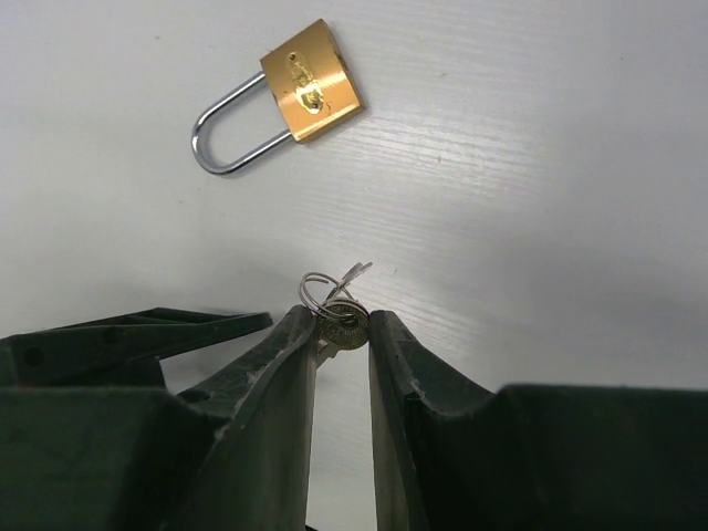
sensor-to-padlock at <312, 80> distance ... 0.25 m
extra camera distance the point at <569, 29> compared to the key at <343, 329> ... 0.07 m
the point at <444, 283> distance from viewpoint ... 0.25 m
